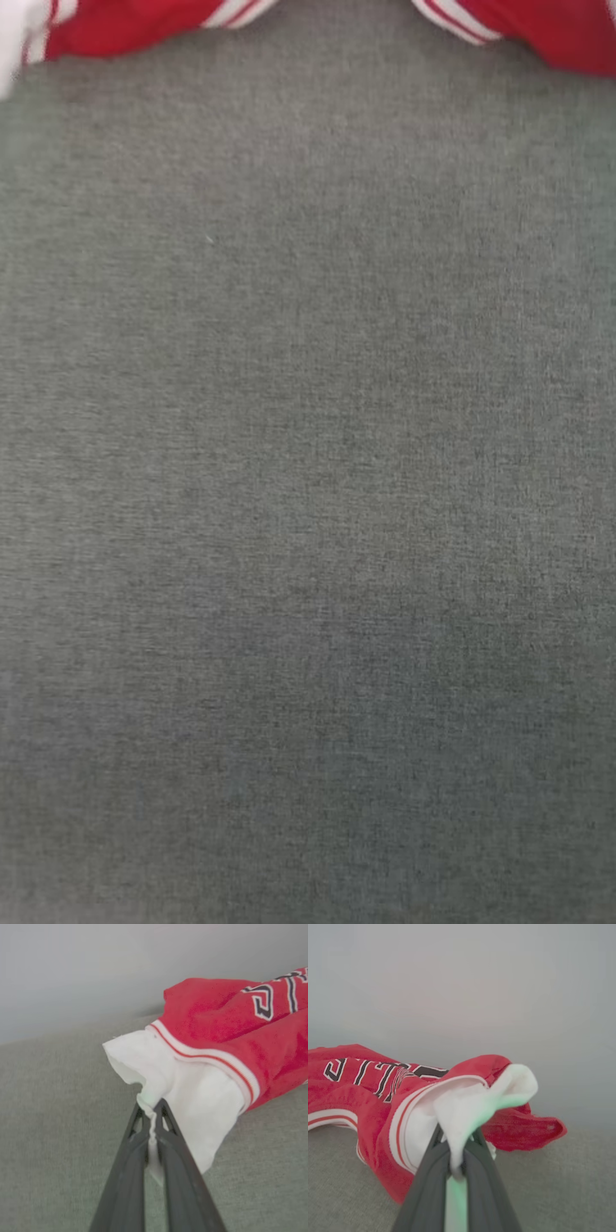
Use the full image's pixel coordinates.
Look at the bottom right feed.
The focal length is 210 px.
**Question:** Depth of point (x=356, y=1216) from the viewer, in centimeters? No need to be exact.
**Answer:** 19 centimeters

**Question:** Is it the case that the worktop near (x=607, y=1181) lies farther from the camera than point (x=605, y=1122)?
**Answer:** nope

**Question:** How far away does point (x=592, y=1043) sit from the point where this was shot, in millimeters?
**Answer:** 319 millimeters

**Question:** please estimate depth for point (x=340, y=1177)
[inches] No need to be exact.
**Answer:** 8 inches

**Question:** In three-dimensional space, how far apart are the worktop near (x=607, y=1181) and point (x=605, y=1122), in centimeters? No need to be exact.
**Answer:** 21 centimeters

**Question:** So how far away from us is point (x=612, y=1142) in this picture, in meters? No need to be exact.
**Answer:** 0.25 meters

